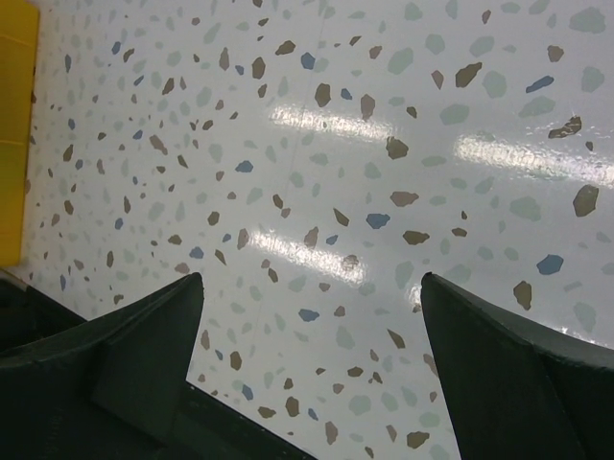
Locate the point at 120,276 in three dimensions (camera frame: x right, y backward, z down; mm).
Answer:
(-225, -435, 47)

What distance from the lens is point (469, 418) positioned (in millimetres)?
103

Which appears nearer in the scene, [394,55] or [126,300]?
[394,55]

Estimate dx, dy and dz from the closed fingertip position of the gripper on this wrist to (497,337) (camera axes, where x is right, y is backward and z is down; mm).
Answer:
(44, 62, 6)

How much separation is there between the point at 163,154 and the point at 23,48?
10.37 inches

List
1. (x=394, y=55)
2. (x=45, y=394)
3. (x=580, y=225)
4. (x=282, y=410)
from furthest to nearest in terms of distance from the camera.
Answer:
(x=282, y=410) > (x=394, y=55) > (x=580, y=225) > (x=45, y=394)

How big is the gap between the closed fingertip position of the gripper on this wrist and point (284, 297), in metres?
0.194

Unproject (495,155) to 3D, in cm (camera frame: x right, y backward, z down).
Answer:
(12.4, -25.6, -5.5)

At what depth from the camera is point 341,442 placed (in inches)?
12.63

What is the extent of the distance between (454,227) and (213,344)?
25.6 centimetres

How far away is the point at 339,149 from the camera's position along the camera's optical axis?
1.006ft

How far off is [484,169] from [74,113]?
0.465m

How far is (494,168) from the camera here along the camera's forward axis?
257 millimetres

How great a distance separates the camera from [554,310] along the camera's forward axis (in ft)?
0.808

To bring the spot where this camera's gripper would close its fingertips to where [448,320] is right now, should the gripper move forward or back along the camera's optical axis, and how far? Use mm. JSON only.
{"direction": "back", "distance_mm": 31}

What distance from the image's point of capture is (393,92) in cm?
28.4

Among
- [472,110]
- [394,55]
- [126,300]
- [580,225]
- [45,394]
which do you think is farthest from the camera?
[126,300]

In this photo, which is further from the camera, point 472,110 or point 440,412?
point 440,412

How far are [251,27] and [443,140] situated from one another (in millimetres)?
201

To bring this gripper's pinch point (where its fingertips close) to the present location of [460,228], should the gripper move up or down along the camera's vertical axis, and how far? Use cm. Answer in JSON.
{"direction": "up", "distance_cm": 2.3}

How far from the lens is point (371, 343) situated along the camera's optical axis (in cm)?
30.4

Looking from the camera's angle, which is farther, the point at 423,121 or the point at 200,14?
the point at 200,14

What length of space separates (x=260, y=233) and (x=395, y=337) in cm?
14.8

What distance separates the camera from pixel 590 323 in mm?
238

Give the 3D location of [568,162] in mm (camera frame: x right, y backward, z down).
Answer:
(162, -238, -47)

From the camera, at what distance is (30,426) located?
0.199 feet

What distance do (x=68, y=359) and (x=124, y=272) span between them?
1.323 feet
